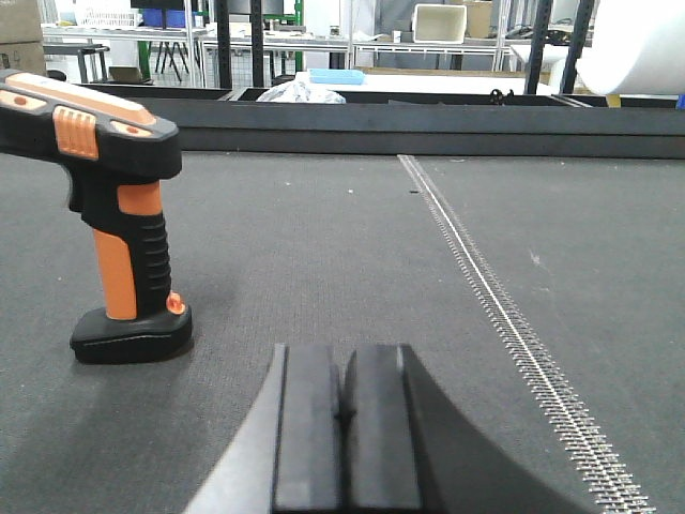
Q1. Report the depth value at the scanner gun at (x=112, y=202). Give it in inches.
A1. 12.9 inches

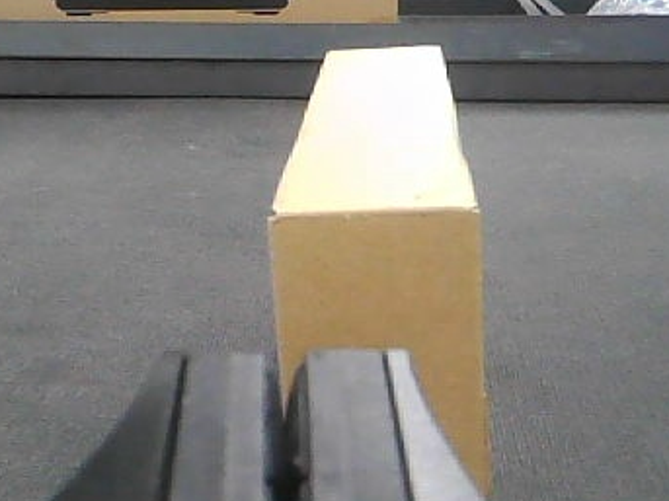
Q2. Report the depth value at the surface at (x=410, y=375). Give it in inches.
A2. 4.1 inches

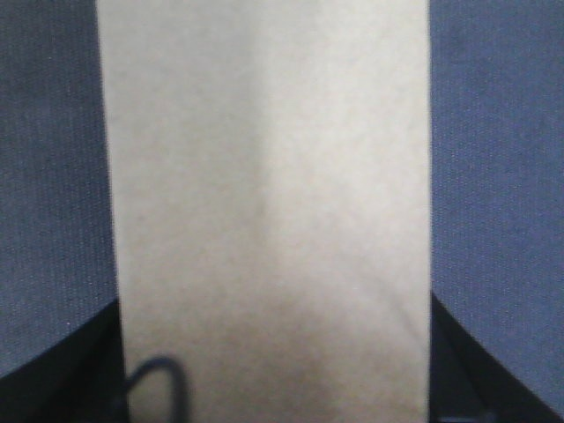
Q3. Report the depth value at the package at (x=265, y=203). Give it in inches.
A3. 2.9 inches

